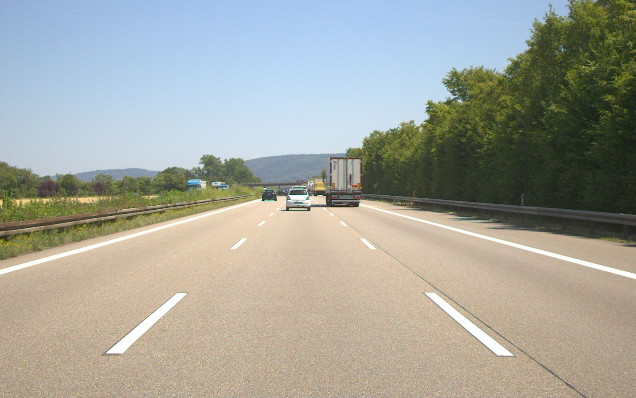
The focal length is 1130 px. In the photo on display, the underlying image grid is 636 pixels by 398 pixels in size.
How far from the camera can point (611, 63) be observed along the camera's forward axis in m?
43.9

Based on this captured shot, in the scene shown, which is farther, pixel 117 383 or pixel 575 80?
pixel 575 80

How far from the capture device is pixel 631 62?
40.3 metres

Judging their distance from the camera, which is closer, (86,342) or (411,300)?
(86,342)

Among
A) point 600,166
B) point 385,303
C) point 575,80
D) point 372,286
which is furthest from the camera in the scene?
point 575,80

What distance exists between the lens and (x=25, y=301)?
15.0 m

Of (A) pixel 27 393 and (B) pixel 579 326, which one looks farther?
(B) pixel 579 326

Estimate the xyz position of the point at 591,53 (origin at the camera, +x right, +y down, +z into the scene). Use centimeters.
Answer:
(1204, -613, 4954)

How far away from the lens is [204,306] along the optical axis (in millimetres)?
14480

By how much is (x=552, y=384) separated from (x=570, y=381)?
0.28 m

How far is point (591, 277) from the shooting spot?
63.4ft

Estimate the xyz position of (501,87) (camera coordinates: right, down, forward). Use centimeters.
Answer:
(1199, -691, 7355)

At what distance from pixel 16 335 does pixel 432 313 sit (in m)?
4.94

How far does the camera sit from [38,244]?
89.0 ft

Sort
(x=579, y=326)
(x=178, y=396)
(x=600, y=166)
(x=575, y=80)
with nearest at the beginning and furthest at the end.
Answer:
1. (x=178, y=396)
2. (x=579, y=326)
3. (x=600, y=166)
4. (x=575, y=80)

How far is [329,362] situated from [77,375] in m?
2.16

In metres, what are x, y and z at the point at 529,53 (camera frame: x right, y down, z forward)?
(12.04, -7.95, 64.12)

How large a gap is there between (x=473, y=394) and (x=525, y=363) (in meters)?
1.68

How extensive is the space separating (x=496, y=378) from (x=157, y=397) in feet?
9.01

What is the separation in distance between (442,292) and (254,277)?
3.95 metres

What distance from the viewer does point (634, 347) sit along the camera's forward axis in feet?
35.8

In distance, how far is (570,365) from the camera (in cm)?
990

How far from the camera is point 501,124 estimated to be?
6970cm
